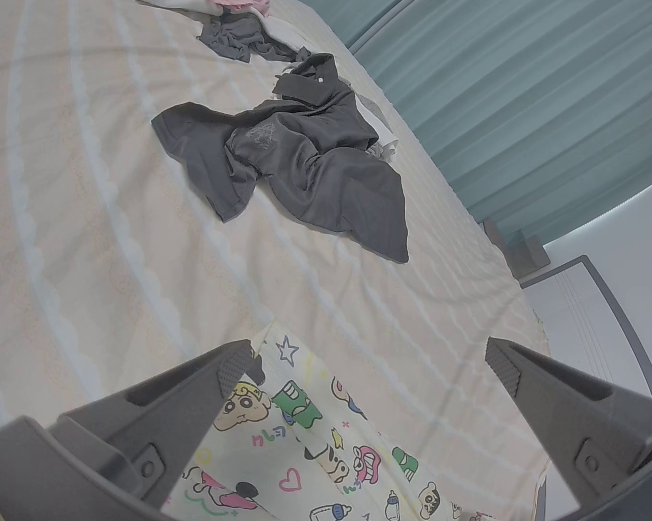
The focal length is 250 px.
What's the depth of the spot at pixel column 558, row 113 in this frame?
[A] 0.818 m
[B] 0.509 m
A
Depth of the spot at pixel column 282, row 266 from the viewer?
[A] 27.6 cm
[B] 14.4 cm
A
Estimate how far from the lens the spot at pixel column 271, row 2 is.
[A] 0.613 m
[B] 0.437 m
A
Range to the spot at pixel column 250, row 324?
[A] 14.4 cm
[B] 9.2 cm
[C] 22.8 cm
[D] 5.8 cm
C
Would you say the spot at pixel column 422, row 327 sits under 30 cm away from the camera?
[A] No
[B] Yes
A
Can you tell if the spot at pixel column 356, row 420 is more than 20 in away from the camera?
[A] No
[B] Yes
A
